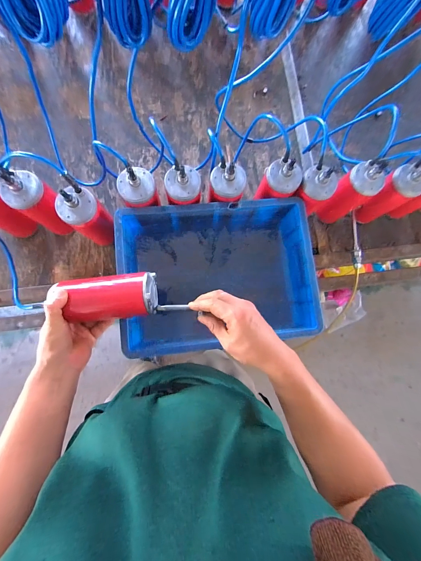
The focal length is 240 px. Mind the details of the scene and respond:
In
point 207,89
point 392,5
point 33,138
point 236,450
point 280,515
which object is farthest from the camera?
point 207,89

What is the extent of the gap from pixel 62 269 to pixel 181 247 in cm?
30.1

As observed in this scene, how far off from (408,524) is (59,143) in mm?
934

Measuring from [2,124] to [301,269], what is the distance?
723 mm

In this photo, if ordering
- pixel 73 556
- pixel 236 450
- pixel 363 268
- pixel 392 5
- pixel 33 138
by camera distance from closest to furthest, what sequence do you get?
pixel 73 556
pixel 236 450
pixel 392 5
pixel 33 138
pixel 363 268

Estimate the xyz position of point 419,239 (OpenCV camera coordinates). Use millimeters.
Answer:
(600, -118, 699)

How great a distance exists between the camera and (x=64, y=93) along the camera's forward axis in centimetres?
65.6

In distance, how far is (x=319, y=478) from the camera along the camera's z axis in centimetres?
33.9

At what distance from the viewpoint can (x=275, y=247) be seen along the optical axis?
0.597 meters

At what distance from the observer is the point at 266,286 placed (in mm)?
628

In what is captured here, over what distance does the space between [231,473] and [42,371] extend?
0.995 feet

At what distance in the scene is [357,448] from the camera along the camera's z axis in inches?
12.98

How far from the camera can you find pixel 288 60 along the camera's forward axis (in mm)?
725

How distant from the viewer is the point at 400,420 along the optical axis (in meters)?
1.385

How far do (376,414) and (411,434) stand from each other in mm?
221

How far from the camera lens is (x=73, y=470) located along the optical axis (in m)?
0.266

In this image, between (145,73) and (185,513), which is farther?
(145,73)

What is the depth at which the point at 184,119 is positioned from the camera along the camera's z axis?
2.224 ft

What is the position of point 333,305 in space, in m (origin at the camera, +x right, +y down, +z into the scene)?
(0.714, 0.148, 1.412)

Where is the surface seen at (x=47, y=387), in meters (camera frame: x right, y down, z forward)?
(-0.240, 0.157, 0.357)

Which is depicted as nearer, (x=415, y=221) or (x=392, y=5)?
(x=392, y=5)

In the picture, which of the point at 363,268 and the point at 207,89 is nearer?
the point at 207,89

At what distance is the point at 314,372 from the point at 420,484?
2.818ft
